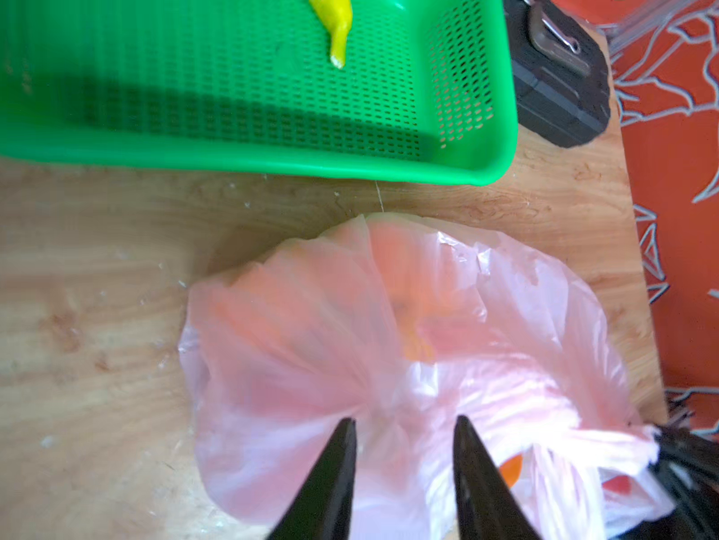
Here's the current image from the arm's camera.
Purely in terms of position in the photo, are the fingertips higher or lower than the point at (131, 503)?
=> higher
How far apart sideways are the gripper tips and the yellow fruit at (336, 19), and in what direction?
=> 5.7 centimeters left
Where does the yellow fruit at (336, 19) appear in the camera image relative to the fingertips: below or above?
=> above
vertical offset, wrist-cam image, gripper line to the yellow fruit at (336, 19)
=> 14.9 centimeters up
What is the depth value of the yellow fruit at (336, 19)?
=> 28.6 centimeters
